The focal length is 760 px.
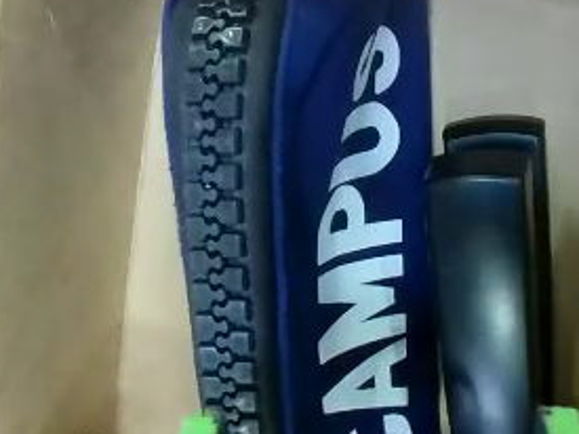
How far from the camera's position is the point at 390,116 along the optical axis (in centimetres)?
22.9

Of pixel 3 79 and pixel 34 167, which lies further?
pixel 34 167

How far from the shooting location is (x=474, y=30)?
0.232 meters

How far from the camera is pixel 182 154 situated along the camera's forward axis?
0.577 feet

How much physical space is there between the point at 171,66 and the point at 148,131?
111mm

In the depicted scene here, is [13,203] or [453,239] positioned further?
[13,203]

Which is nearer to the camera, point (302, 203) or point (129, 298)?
point (302, 203)

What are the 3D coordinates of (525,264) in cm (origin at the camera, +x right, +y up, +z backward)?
(6.2, -1.2, -19.2)

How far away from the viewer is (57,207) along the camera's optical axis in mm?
251

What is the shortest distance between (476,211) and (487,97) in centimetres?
5.9

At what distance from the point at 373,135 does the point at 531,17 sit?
2.50 inches

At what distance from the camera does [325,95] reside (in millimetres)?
186

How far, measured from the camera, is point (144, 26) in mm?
264

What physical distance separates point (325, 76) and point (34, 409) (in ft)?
0.554

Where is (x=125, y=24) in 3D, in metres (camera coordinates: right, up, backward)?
(-0.057, 0.067, -0.254)

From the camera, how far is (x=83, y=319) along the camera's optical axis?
28.2 centimetres

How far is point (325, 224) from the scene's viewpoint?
0.213 m

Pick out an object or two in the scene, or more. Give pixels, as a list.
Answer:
- blue pouch (325,260)
